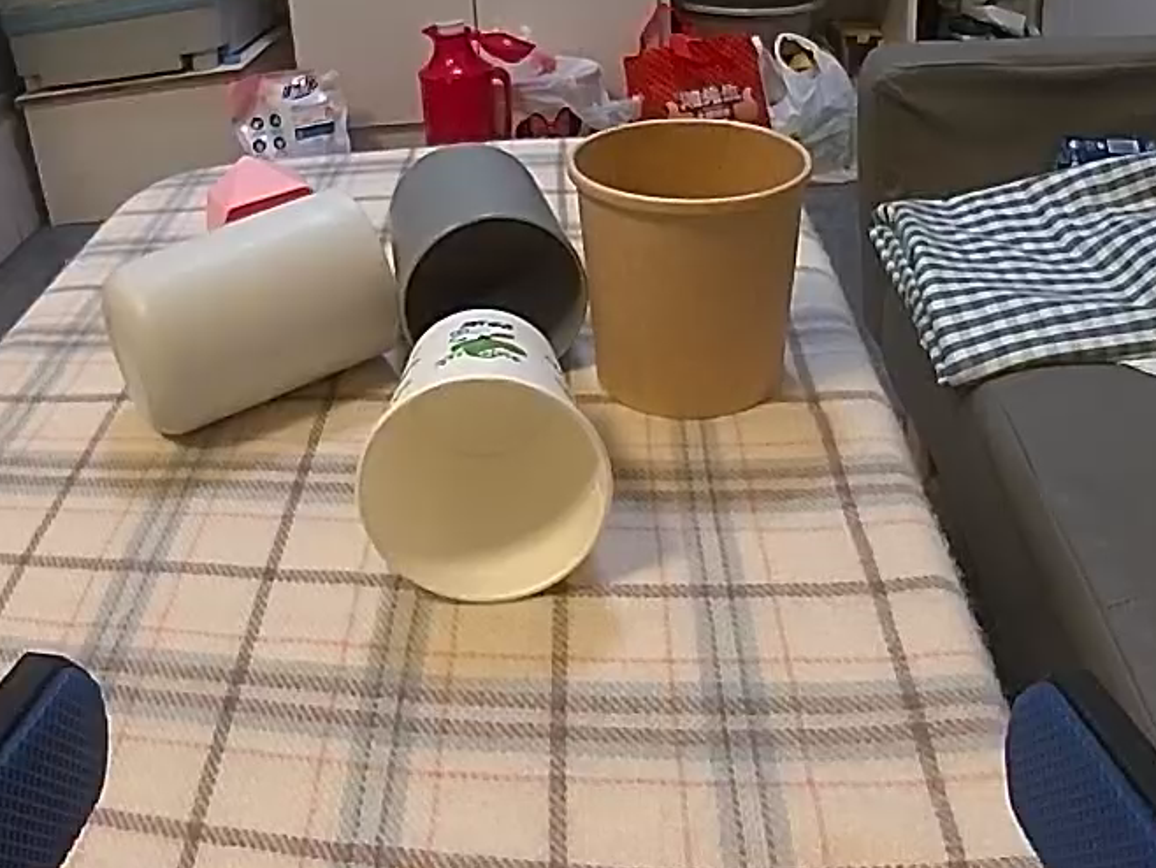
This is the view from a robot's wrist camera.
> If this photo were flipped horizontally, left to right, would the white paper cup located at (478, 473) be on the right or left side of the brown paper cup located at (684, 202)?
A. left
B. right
B
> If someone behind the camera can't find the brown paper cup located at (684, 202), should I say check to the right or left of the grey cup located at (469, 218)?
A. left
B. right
B
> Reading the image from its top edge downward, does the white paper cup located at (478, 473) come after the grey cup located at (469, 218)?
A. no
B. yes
B
